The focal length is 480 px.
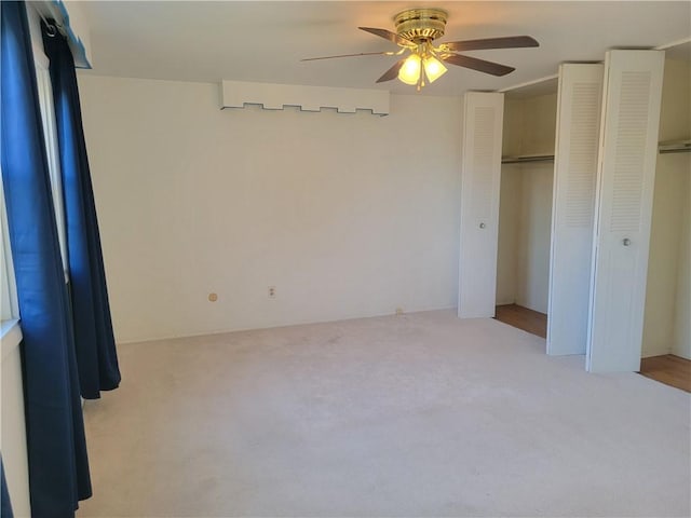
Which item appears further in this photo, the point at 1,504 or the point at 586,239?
the point at 586,239

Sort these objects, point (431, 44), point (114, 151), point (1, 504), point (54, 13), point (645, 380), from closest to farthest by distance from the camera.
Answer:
point (1, 504) < point (54, 13) < point (431, 44) < point (645, 380) < point (114, 151)

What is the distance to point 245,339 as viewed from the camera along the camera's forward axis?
4.48 meters

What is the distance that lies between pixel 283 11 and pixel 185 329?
3.08 metres

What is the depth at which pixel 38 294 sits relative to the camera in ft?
5.85

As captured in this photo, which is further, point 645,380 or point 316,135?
point 316,135

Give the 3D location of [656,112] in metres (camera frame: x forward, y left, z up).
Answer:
(3.42, -2.21, 1.04)

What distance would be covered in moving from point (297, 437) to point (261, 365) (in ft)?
3.84

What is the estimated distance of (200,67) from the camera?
3.78m

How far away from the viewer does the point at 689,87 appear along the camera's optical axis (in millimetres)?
3910

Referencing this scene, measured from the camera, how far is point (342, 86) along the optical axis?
459cm

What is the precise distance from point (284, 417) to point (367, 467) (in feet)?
2.39

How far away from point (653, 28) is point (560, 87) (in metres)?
0.86

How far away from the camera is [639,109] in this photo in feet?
11.2

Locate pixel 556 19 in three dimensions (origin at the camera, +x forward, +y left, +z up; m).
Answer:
(2.73, -1.19, 1.35)

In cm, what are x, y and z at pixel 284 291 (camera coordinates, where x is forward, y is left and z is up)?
(487, 61, -33)

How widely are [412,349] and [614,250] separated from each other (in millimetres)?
1752

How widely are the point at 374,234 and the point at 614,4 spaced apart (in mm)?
3038

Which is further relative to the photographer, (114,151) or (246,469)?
(114,151)

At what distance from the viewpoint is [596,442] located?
105 inches

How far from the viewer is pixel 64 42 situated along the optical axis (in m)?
2.70

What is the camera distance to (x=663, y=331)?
4.16m

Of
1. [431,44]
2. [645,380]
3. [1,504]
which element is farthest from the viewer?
[645,380]
